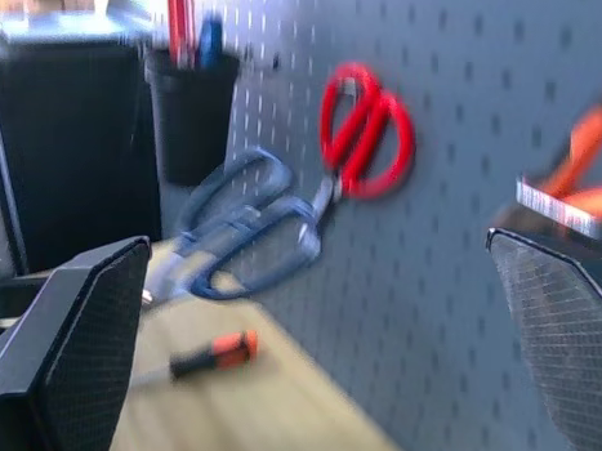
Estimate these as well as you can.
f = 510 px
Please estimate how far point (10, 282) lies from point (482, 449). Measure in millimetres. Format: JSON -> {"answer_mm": 293}
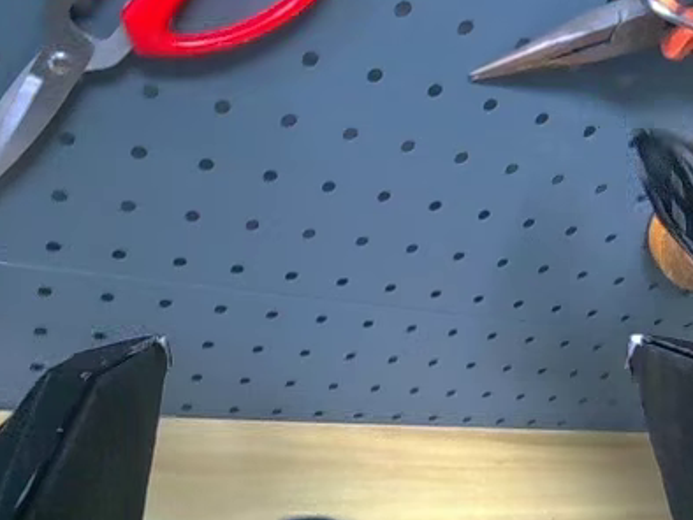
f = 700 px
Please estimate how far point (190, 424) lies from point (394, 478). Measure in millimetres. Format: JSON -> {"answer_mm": 111}
